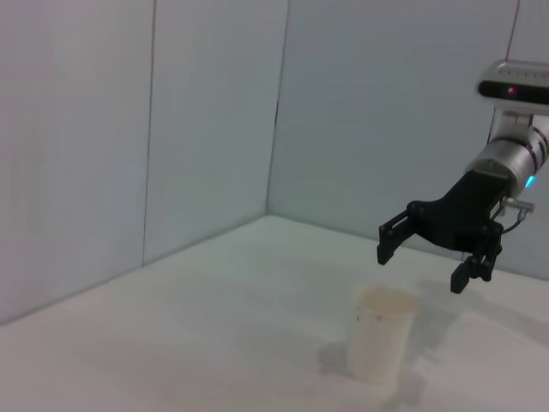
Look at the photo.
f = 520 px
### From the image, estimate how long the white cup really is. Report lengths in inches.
3.9

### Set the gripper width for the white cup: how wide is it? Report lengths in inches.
2.2

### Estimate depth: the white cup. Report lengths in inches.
21.6

